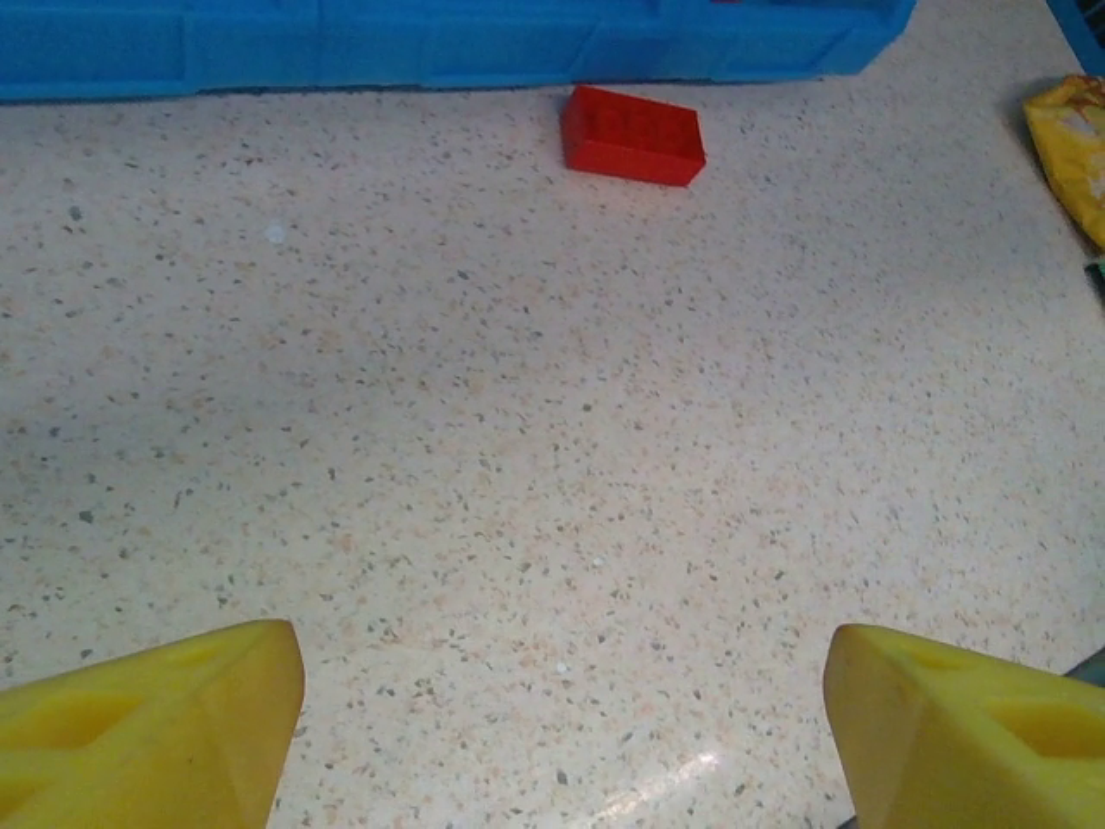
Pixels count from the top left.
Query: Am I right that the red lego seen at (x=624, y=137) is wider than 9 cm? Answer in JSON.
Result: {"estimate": false}
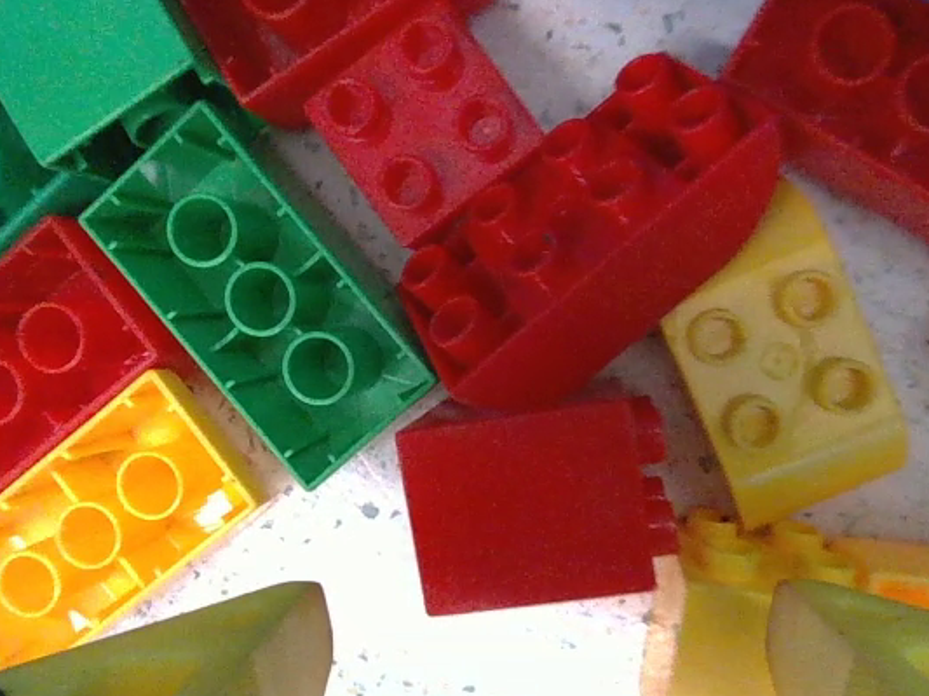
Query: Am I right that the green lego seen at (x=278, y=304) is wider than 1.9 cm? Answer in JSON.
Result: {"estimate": true}
